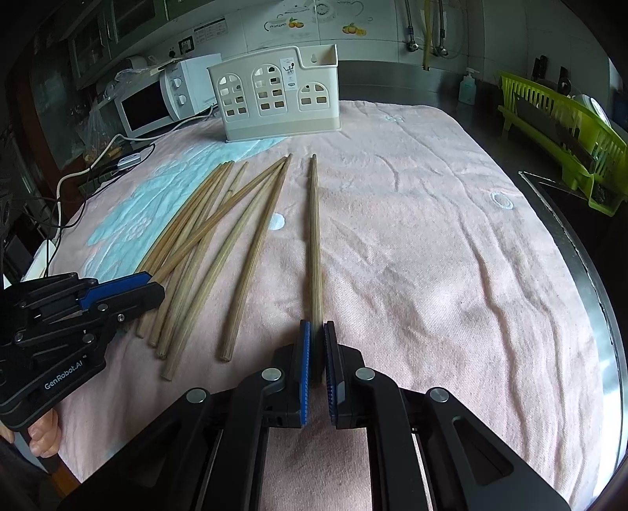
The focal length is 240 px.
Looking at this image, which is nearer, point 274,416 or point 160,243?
point 274,416

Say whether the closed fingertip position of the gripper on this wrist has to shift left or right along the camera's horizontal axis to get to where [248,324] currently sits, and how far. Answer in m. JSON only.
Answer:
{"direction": "left", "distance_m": 0.039}

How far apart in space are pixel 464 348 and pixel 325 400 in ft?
0.26

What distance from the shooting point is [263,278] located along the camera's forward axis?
0.516 feet

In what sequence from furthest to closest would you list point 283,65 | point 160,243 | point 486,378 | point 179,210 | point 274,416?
point 283,65
point 179,210
point 160,243
point 486,378
point 274,416

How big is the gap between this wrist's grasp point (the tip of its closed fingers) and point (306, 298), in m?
0.02

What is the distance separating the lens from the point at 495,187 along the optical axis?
20.3 centimetres

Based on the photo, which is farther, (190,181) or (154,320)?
(190,181)

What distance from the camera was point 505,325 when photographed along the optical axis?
0.11 m

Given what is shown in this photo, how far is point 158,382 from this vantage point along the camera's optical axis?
11.3 cm

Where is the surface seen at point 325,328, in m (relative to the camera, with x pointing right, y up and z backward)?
(0.006, -0.030, -0.116)

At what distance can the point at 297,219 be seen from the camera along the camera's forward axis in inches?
7.59

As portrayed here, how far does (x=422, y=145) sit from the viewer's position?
27.5 centimetres

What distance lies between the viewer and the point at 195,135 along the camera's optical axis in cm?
44.3

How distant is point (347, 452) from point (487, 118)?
87.9 centimetres

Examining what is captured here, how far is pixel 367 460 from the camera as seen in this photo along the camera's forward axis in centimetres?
8.2

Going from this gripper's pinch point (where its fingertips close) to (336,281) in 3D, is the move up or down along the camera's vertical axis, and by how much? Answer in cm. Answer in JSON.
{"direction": "up", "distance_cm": 2.8}

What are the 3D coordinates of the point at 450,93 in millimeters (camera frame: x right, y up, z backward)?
(616, 779, -739)

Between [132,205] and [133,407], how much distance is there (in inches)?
11.13

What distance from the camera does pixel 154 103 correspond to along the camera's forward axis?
2.083 ft

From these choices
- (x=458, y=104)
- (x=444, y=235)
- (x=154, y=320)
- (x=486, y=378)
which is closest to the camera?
(x=486, y=378)

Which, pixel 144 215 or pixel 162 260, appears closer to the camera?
pixel 162 260

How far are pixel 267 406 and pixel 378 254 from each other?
12.1cm

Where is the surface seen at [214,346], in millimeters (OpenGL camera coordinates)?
(-58, -46, -129)

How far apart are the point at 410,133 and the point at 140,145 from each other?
0.94 metres

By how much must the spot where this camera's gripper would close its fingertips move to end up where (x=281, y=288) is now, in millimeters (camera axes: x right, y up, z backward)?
(-21, 24, -21)

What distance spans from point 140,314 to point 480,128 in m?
0.70
